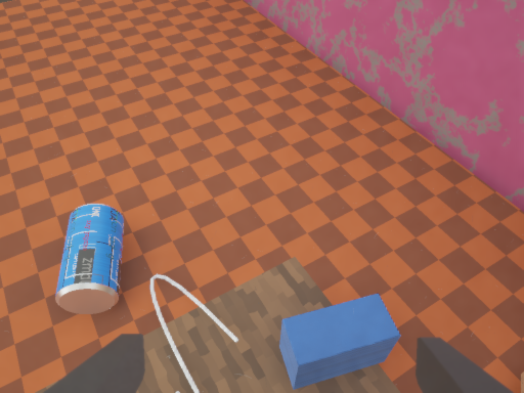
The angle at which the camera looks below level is 48°.
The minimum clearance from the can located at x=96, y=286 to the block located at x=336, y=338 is 0.189 metres.
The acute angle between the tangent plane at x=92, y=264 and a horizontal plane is 21°.
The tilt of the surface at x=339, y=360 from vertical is 0°.
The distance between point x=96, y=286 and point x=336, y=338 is 0.258 metres.
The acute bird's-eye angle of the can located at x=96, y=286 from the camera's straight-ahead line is 10°.
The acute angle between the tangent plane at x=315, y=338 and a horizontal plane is 0°.
